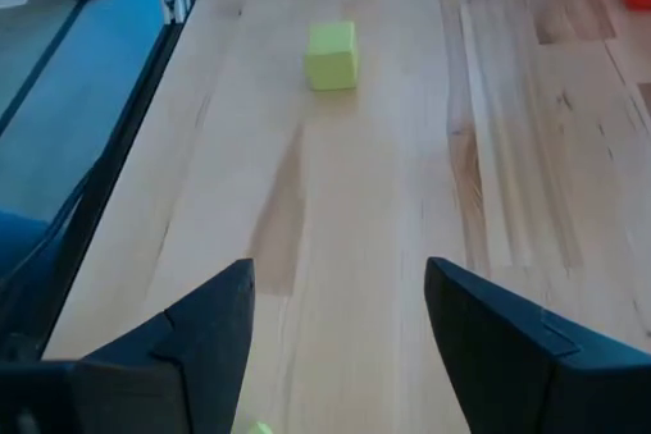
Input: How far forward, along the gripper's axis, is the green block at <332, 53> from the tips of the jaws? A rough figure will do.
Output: 7 inches ahead.
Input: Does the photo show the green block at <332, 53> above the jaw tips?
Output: Yes.
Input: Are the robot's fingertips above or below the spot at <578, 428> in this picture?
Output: In the picture, the robot's fingertips are above the spot at <578, 428>.
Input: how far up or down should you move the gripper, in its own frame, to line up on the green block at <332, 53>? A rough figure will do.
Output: Go 2 inches up.
